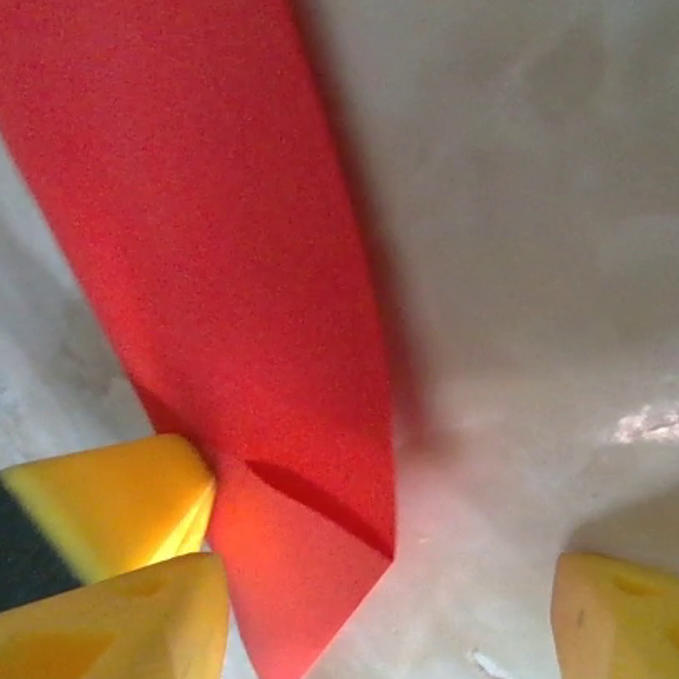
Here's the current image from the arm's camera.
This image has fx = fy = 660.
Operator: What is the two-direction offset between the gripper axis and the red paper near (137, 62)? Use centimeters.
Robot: Shift 4.0 centimeters to the left and 6.7 centimeters up.
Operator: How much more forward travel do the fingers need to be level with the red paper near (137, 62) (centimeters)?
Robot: 4.2 centimeters more.
